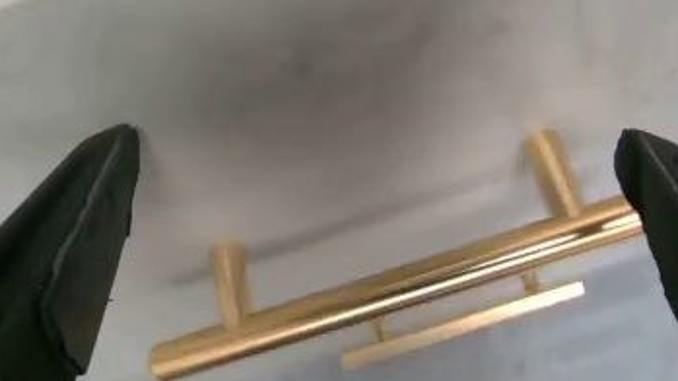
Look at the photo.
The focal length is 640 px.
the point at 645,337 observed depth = 53.2 centimeters.
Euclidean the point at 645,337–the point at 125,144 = 52.1 centimeters.
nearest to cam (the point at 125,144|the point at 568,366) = The point at 125,144.
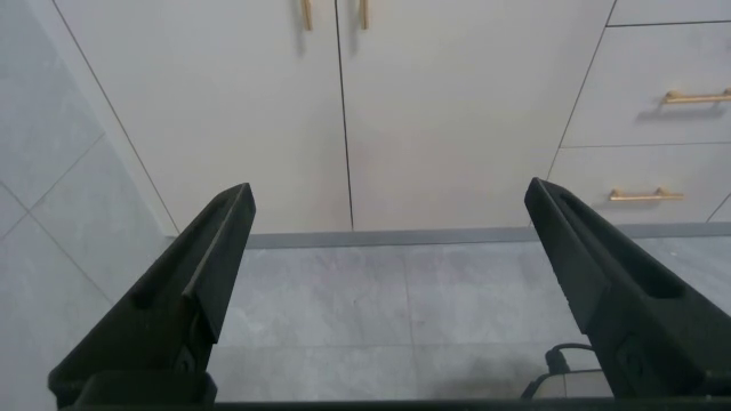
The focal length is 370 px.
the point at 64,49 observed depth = 54.4 centimeters.
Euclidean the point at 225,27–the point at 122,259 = 45.7 centimeters.
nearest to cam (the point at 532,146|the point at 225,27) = The point at 225,27.
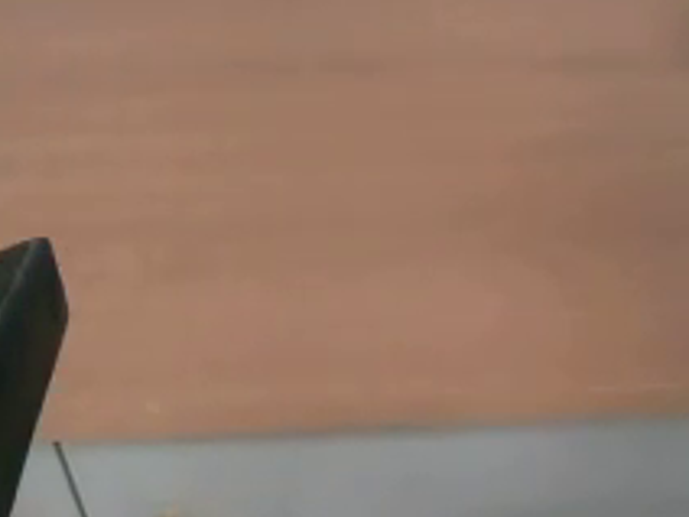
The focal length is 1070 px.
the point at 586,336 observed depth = 43.1 centimeters.
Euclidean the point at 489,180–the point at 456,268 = 6.8 centimeters.
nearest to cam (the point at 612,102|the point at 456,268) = The point at 456,268.
